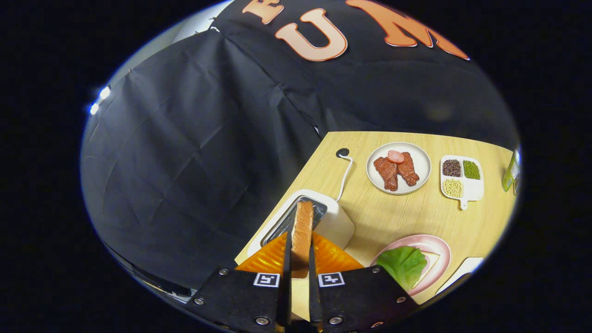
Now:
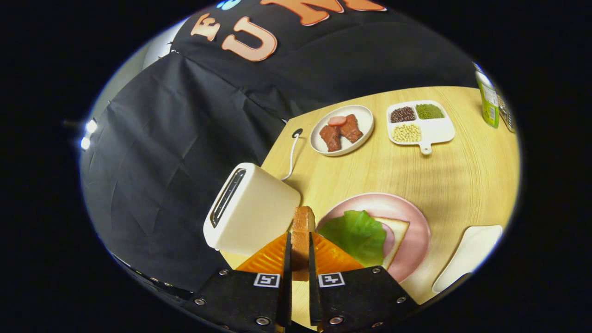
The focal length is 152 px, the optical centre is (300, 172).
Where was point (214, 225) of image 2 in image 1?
hidden
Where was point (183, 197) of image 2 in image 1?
[193, 191]
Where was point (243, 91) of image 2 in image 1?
[282, 88]
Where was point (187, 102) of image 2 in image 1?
[217, 86]
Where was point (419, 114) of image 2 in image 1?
[465, 171]
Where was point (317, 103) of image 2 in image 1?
[358, 120]
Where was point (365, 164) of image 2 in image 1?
[417, 207]
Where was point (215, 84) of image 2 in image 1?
[252, 73]
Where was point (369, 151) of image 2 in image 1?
[421, 196]
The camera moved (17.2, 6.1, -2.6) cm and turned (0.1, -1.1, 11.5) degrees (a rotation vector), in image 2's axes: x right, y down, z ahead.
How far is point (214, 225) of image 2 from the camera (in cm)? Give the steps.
In image 1: hidden, so can't triangulate
Estimated depth ≈ 24.3 cm
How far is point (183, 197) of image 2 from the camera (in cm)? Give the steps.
In image 1: (193, 191)
Lens distortion: too large to triangulate
Estimated depth ≈ 72.5 cm
